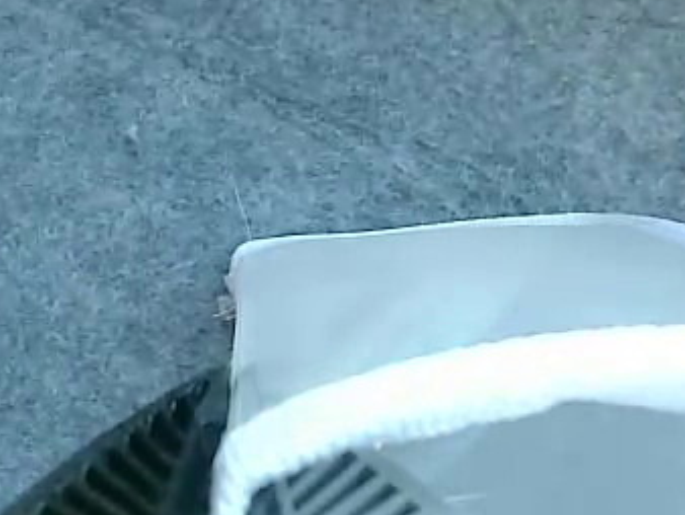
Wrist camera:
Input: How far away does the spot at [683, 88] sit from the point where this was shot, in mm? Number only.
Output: 268
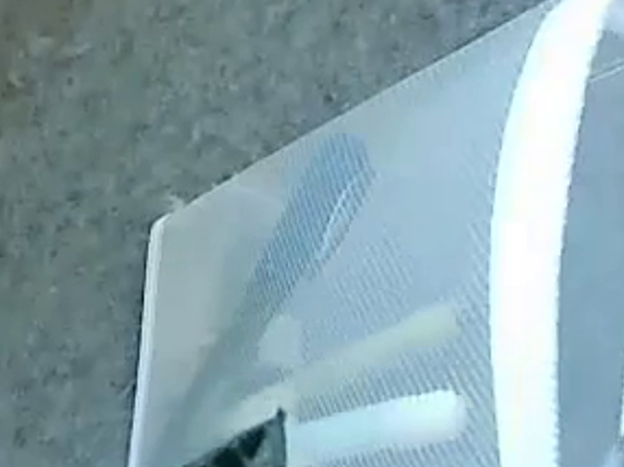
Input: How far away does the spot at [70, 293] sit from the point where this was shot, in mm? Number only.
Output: 322
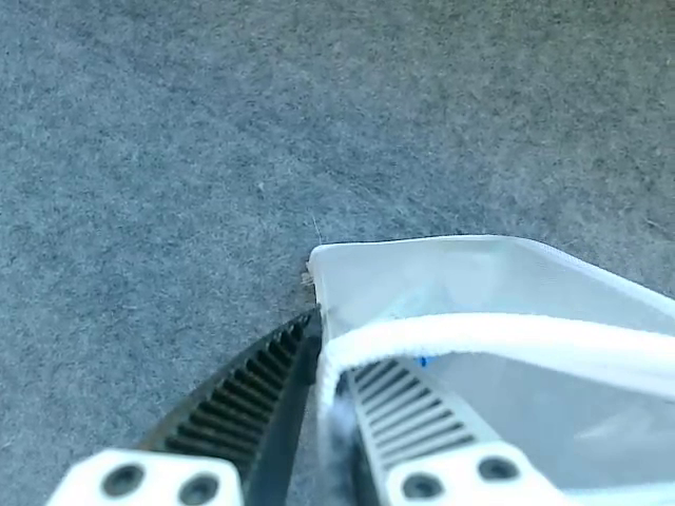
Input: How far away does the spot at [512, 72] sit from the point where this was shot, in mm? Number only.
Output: 269
